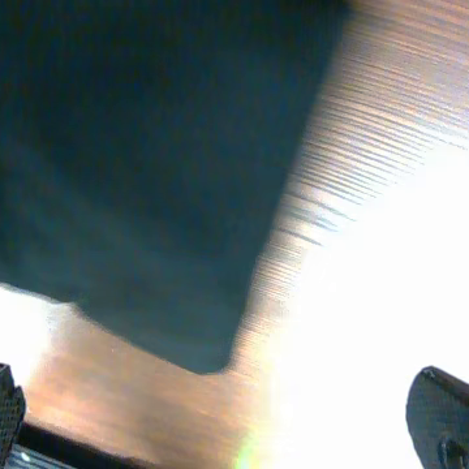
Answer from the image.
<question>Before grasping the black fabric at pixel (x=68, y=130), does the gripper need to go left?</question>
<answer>Yes.</answer>
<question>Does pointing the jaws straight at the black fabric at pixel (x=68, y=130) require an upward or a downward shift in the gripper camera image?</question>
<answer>up</answer>
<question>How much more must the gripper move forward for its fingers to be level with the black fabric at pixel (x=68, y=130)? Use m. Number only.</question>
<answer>0.116</answer>
